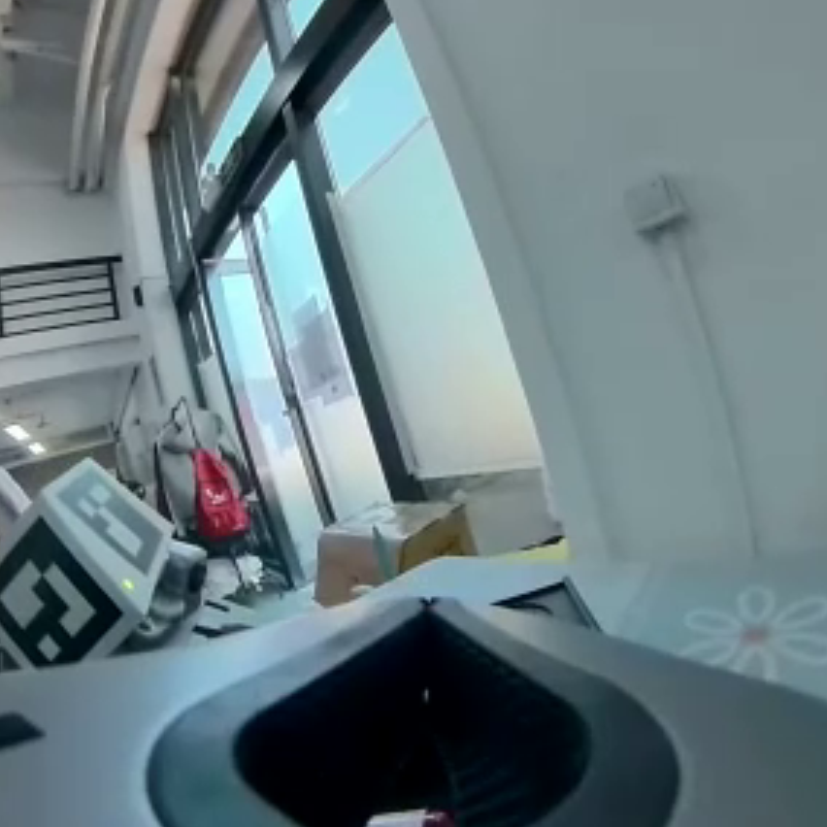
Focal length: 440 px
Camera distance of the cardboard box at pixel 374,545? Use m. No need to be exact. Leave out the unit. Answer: 1.22
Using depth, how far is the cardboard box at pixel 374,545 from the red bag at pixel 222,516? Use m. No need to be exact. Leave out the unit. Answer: 1.73
